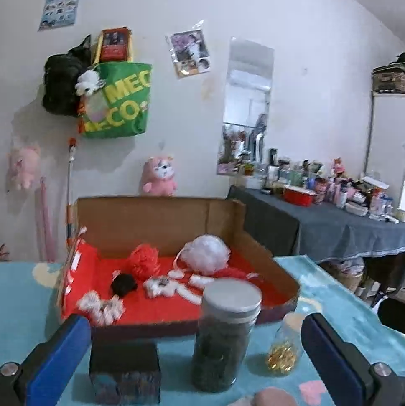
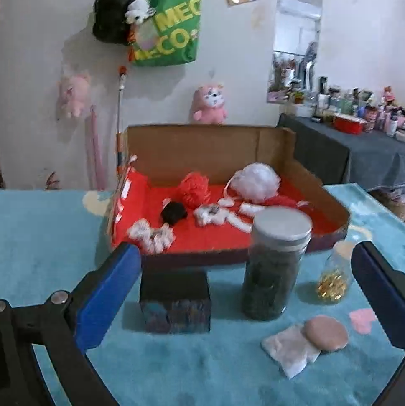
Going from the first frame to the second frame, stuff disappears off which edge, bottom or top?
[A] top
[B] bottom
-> [A] top
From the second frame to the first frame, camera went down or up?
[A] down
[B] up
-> [B] up
